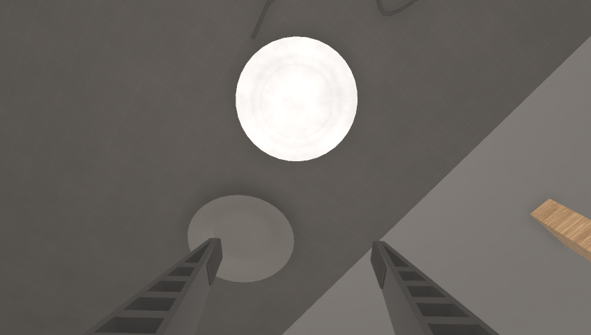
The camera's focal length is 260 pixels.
**From the camera, how far is the plate at (296,98)? Reply in plain English.**
The distance from the camera to the plate at (296,98) is 13.7 inches.

**Hey, which is nearer the camera, the spot at pixel (212,72) or the spot at pixel (555,158)? Reply in plain English.**
From the camera's viewpoint, the closer of the spot at pixel (212,72) and the spot at pixel (555,158) is the spot at pixel (212,72).

**Can you tell how far the spot at pixel (8,10) is from the camera? Reply in plain English.**
The distance between the camera and the spot at pixel (8,10) comes out to 12.0 inches.

**How far is the spot at pixel (174,73) from me, looking through this camera? Reply in plain English.**
The camera depth at the spot at pixel (174,73) is 13.2 inches.

**What's the length of the vector from the plate at (296,98) to the spot at pixel (174,73)? Reply in plain English.**
As the crow flies, the plate at (296,98) to the spot at pixel (174,73) is 6.3 inches.

**So how far away from us is the spot at pixel (233,93) in this picture? Reply in plain English.**
The range from the camera to the spot at pixel (233,93) is 13.6 inches.

